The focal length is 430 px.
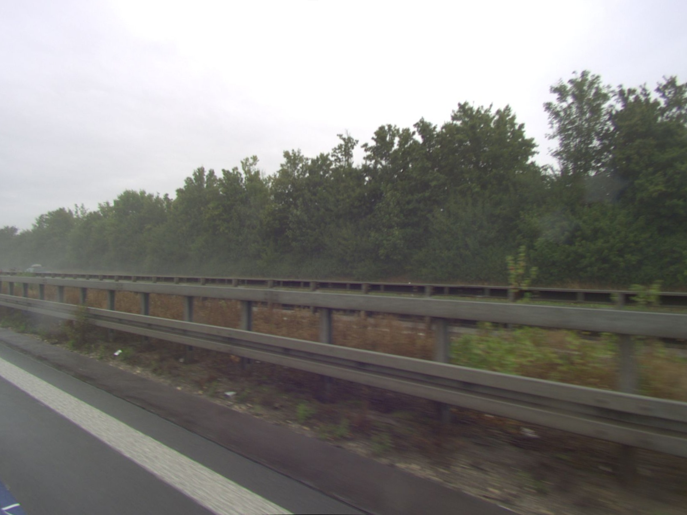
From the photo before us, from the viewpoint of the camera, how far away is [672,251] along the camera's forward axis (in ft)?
76.1

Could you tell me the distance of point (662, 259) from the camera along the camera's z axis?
23.6m

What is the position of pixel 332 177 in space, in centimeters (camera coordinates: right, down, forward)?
(-109, -760, 4183)

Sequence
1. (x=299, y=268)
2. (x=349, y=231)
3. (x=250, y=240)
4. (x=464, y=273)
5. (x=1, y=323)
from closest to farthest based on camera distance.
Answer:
(x=1, y=323)
(x=464, y=273)
(x=349, y=231)
(x=299, y=268)
(x=250, y=240)

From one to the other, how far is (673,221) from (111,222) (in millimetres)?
65761

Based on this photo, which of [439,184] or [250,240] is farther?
[250,240]

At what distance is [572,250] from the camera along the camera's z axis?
81.1 ft

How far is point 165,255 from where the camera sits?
5226 centimetres

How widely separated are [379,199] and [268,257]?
1347 cm

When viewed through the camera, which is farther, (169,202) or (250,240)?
(169,202)

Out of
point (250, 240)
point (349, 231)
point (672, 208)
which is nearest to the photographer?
point (672, 208)

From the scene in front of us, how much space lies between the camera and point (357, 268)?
34.3 meters

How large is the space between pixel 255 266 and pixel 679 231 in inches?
1294

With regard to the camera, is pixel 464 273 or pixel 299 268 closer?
pixel 464 273

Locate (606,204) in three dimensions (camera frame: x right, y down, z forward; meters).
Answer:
(14.90, -2.93, 25.45)

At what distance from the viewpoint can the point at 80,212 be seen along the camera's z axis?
7525cm

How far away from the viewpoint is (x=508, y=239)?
29.8 meters

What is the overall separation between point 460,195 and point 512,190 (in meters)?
3.70

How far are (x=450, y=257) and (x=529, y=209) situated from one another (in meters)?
5.67

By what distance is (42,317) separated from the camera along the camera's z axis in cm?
1016

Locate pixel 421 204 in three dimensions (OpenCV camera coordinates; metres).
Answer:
(5.74, -3.86, 32.17)

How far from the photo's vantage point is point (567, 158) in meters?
28.1

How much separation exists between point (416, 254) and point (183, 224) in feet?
109
